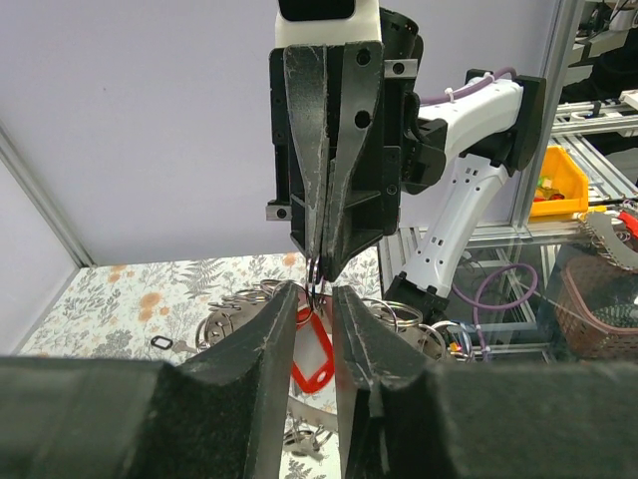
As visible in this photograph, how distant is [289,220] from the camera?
0.234m

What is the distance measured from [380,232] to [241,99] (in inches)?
23.06

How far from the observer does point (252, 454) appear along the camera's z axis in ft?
0.215

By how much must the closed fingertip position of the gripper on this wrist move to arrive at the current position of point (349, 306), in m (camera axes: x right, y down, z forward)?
(0.012, 0.000, -0.033)

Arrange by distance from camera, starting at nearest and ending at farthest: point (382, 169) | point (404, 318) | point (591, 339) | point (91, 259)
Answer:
point (382, 169)
point (404, 318)
point (591, 339)
point (91, 259)

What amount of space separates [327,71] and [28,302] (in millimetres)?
903

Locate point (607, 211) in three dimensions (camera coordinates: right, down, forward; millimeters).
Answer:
(619, -73, 829)

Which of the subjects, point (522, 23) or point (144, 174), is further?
point (144, 174)

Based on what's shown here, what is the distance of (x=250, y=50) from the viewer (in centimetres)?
65.6

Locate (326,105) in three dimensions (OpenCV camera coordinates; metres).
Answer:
(0.002, -0.068, 0.189)

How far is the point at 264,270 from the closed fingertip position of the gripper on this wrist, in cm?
69.0

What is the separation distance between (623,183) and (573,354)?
0.549m

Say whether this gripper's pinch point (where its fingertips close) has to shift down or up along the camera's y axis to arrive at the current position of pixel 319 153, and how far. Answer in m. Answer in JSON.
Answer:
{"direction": "up", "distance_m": 0.060}

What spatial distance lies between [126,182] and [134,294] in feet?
0.795

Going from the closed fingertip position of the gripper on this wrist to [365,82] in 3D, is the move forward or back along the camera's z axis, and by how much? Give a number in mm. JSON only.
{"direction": "forward", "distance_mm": 36}

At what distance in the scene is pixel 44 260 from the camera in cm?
86.0

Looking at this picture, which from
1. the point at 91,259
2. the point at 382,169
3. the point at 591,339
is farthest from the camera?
the point at 91,259

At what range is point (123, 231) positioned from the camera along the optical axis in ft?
2.987

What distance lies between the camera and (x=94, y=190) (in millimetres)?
841

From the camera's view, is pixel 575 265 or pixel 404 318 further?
pixel 575 265

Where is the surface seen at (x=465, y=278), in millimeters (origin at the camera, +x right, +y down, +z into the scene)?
(276, 66, 744)

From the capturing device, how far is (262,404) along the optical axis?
0.227 ft

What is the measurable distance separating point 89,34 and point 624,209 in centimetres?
109.9

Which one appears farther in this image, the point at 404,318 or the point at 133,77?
the point at 133,77

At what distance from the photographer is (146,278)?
0.861m

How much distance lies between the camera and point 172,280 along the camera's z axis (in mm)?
842

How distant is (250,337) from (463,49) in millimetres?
718
